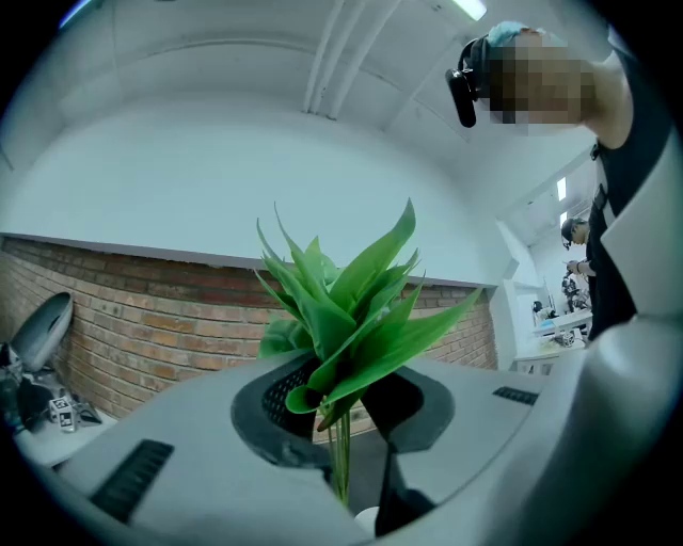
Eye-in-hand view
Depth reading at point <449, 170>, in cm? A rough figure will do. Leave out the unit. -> 179
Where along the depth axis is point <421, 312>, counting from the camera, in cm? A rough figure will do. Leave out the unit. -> 85
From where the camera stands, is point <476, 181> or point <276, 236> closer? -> point <276, 236>
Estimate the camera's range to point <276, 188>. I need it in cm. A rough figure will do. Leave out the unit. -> 63
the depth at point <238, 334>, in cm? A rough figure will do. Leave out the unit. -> 50
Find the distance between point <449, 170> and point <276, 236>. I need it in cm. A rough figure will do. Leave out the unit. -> 249
